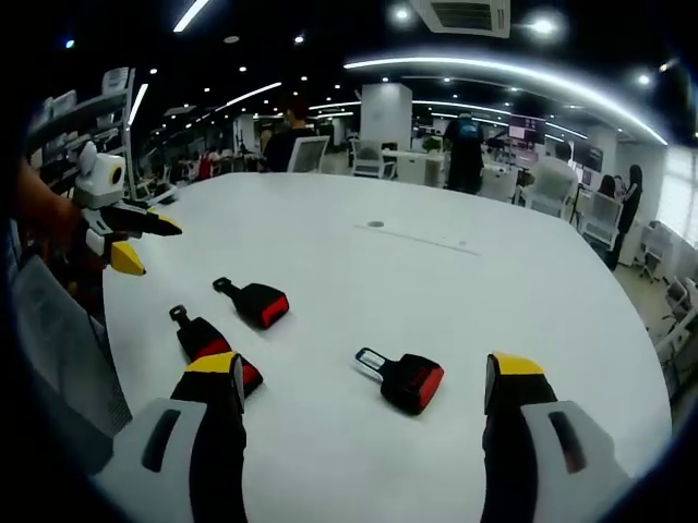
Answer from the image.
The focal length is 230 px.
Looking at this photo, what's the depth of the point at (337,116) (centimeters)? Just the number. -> 544.1
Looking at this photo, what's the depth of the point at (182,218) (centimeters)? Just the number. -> 70.4
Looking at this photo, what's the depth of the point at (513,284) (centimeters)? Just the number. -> 34.6
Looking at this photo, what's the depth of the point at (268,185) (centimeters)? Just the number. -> 111.6
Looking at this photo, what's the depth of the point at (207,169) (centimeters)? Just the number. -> 451.9
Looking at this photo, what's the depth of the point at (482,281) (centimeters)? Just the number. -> 35.9
